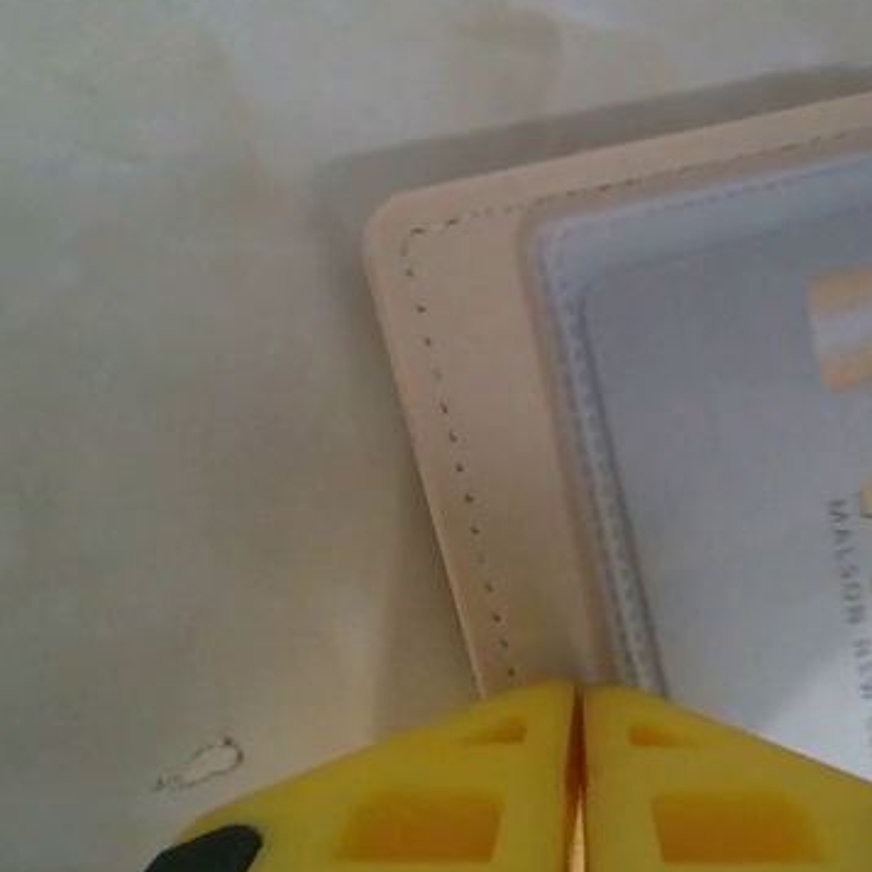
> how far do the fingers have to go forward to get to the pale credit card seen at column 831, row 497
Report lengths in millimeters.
16 millimeters
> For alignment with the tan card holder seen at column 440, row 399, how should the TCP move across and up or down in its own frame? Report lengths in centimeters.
Left by 1.3 centimeters / up by 3.1 centimeters
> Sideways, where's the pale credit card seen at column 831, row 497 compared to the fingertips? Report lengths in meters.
Right by 0.026 meters
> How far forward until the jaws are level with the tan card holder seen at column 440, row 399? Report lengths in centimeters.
1.0 centimeters
